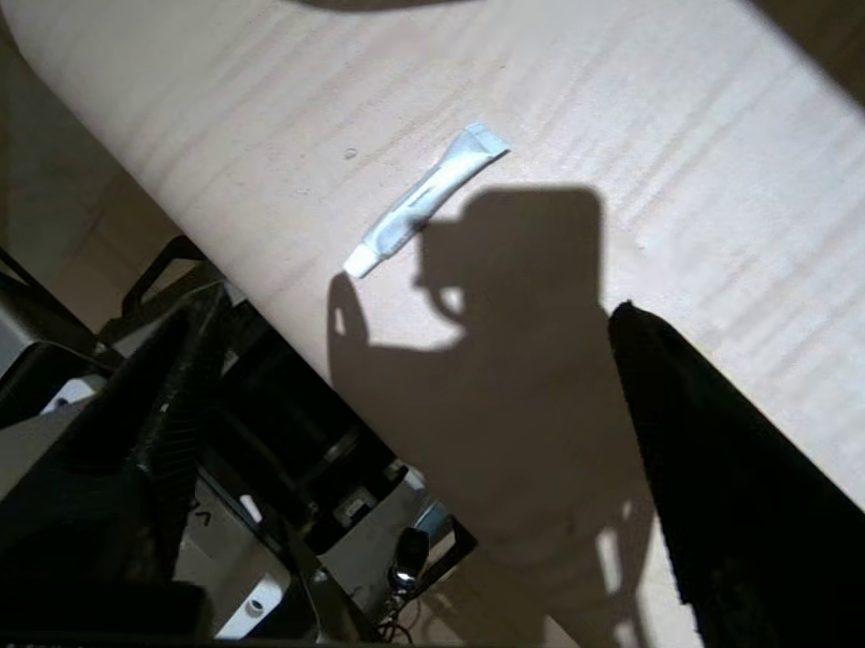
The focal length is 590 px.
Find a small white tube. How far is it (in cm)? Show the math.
Location: (477, 147)
Edges: (343, 268), (493, 133)
Size in the image = sqrt((493 - 343)^2 + (268 - 133)^2) = 202 px
True size ≈ 7.7 cm
Distance = focal length * true size / size in the image = 590 * 7.7 / 202 = 22.5 cm
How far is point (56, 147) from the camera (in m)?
1.103
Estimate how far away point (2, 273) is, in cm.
40.2
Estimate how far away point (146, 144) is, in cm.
25.2
